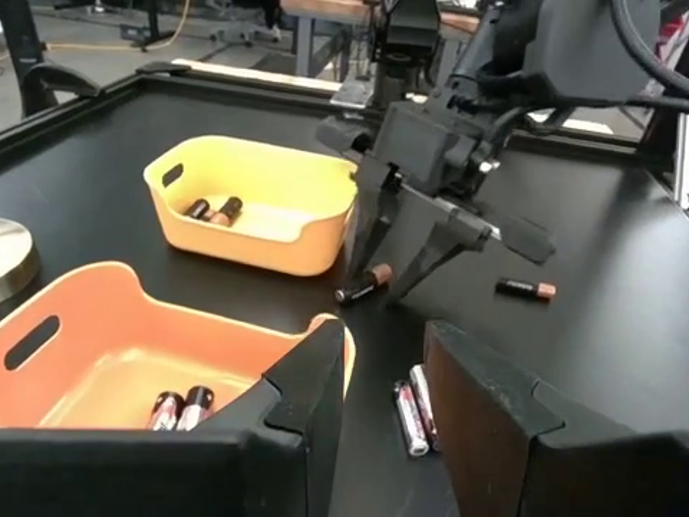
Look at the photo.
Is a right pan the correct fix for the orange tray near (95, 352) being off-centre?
no

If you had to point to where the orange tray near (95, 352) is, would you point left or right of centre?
left

